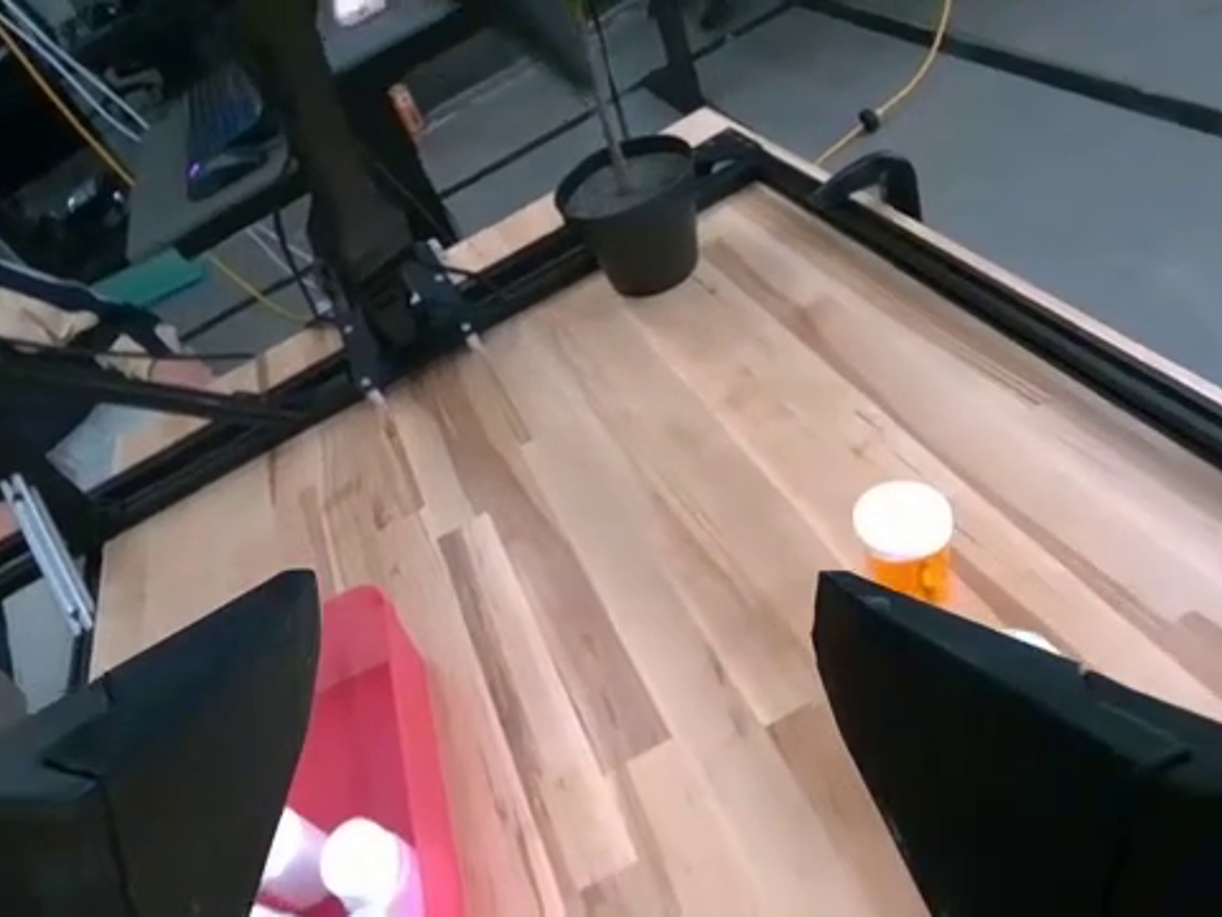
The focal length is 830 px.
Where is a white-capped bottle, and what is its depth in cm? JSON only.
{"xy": [370, 862], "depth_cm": 39.3}
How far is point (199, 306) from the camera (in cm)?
321.8
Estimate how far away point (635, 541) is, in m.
0.553
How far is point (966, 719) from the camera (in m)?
0.077
